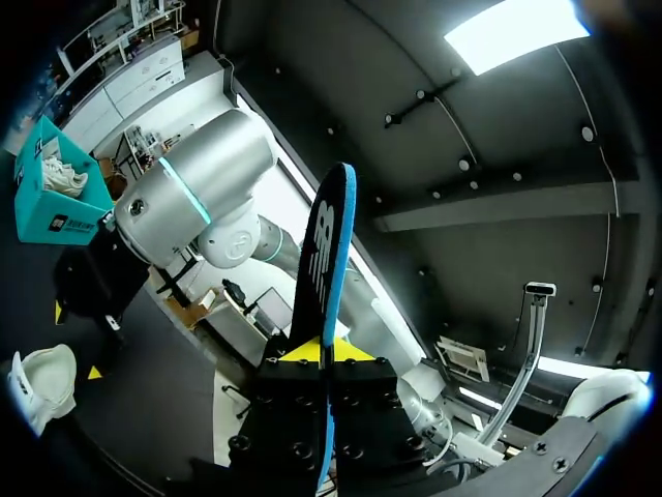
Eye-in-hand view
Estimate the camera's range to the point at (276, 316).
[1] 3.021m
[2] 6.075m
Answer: [1]
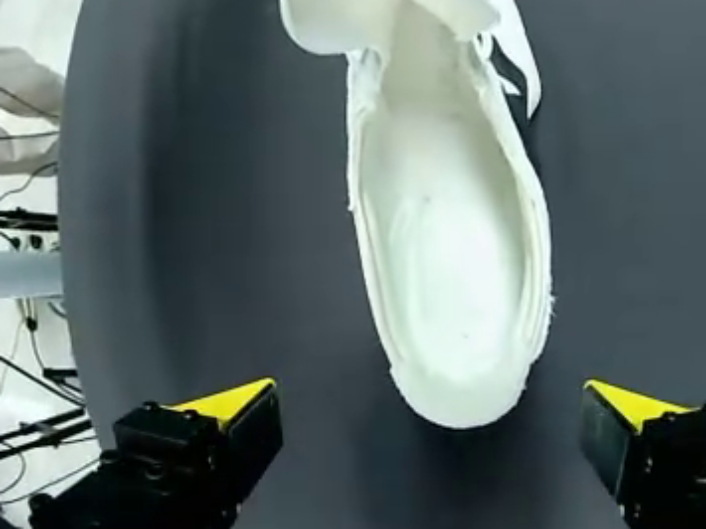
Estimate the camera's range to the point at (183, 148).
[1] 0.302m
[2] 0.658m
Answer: [1]
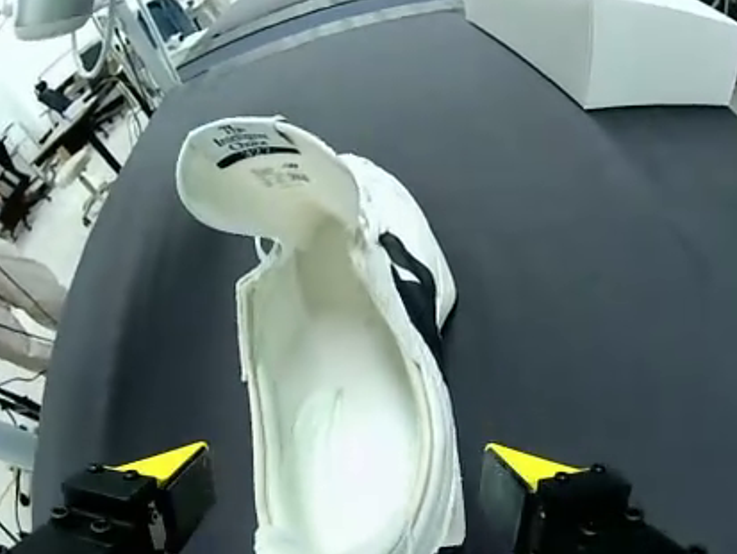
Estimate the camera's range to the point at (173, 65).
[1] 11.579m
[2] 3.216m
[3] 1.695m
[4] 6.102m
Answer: [3]
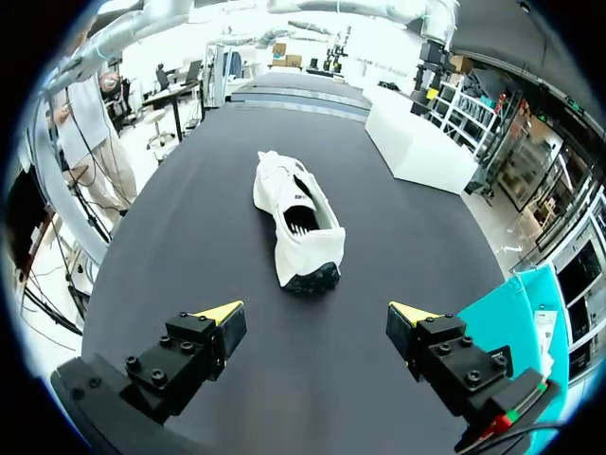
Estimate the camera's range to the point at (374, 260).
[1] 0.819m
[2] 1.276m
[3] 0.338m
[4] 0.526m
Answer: [3]
